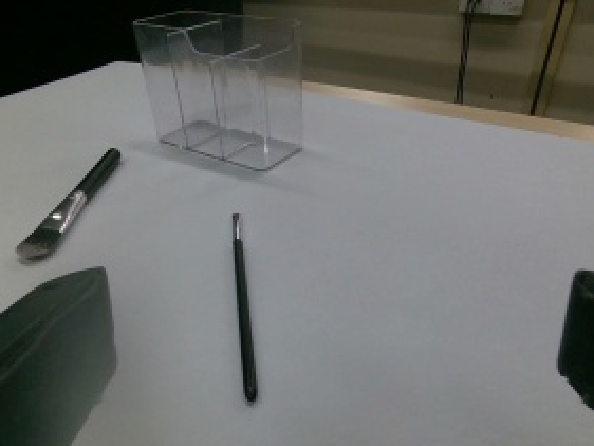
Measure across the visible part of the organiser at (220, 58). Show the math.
True span ≈ 13.2 cm
Edge pixels: (146, 89), (301, 89)
Span in pixels = 301 - 146 = 155 px
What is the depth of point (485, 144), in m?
0.384
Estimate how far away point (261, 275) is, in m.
0.257
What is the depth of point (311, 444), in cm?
17.4
